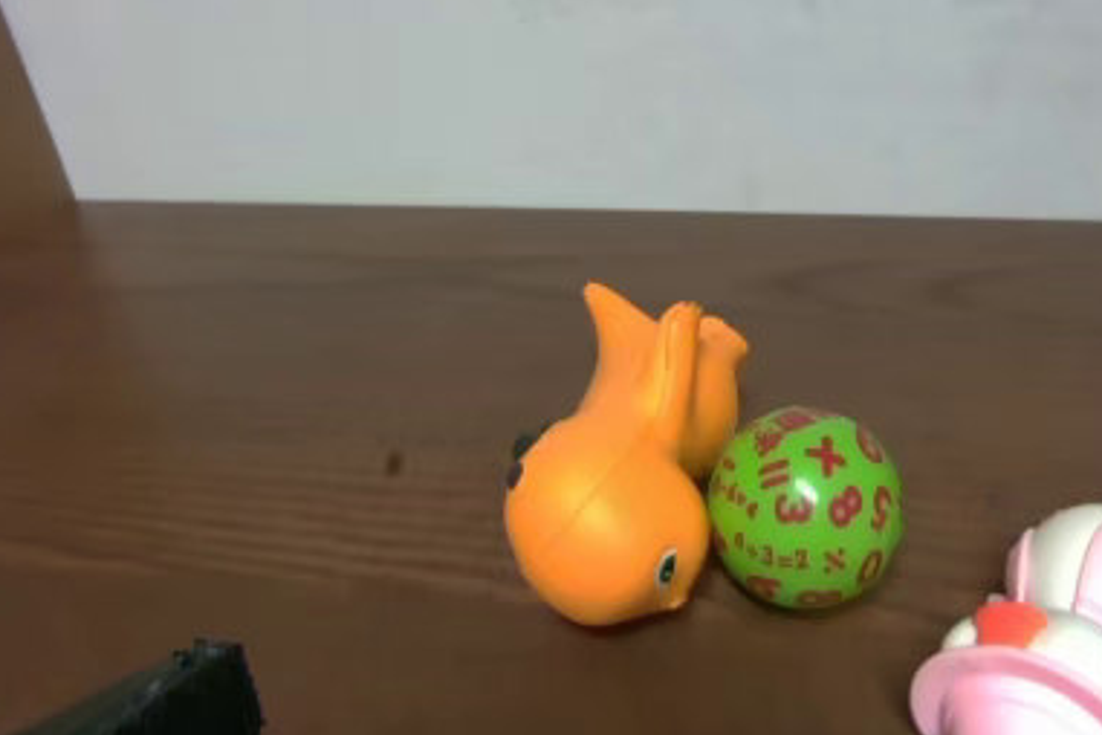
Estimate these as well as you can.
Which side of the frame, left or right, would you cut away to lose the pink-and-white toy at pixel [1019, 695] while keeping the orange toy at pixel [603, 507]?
Right
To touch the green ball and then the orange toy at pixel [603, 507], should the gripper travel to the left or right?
Left
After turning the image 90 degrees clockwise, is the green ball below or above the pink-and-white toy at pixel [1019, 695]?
Above
